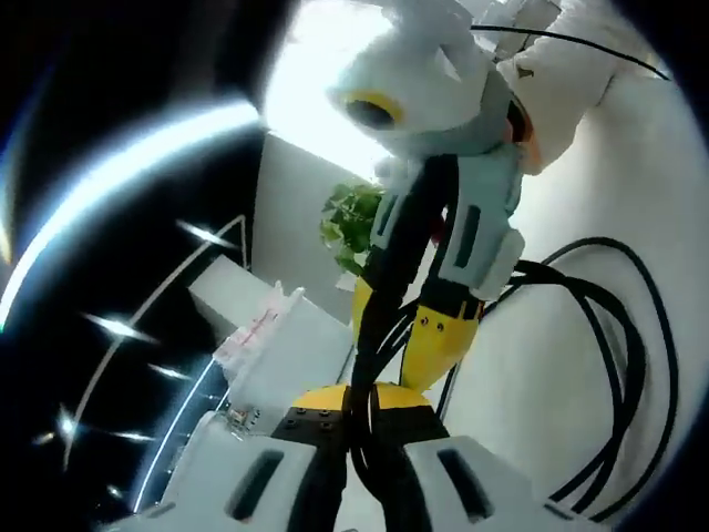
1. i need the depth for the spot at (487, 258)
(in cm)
Around 8.5 cm
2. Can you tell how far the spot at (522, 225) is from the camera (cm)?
Around 19.0 cm
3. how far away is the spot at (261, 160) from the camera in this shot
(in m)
Around 2.556 m
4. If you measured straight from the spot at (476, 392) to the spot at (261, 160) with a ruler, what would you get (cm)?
Around 315.7 cm
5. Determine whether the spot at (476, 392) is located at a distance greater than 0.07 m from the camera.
Yes
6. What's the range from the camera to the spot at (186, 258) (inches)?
Around 92.9 in
